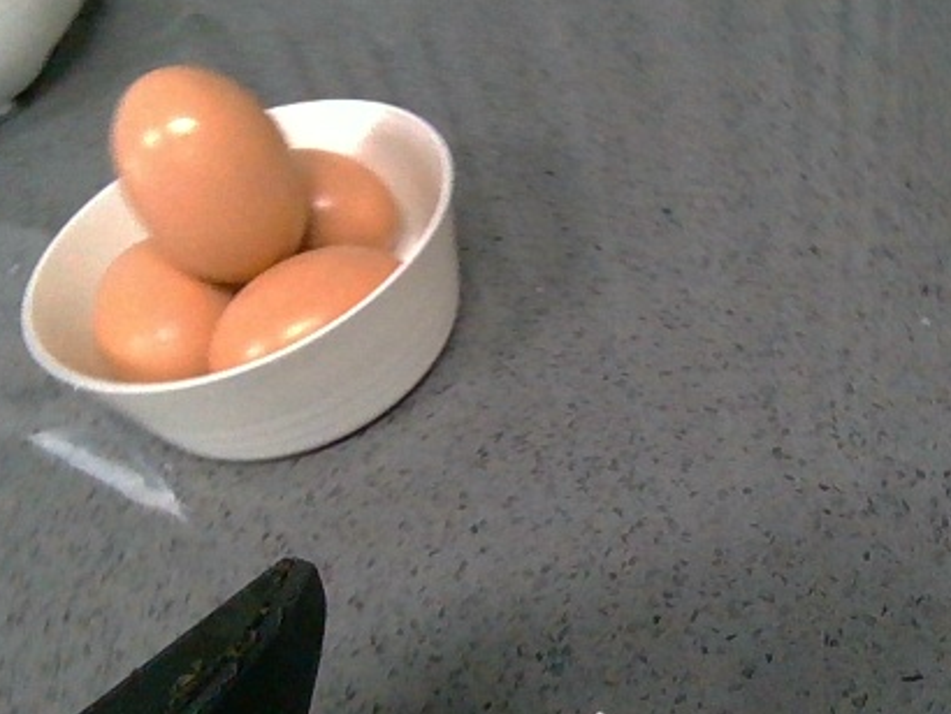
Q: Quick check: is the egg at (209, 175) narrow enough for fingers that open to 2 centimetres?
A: no
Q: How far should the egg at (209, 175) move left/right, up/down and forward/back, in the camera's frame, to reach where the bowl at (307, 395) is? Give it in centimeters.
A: right: 2 centimetres, then down: 5 centimetres, then forward: 0 centimetres
